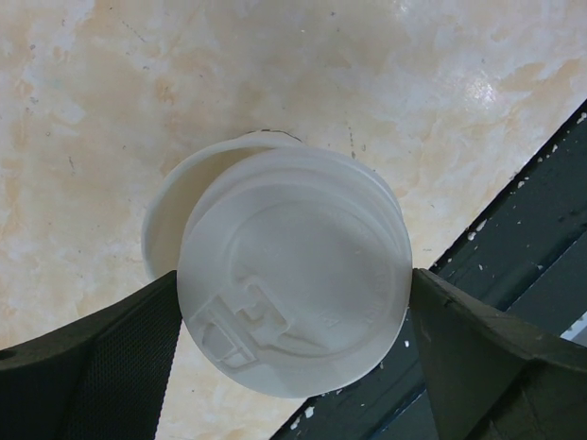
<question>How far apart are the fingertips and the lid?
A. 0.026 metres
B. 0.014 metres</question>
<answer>A</answer>
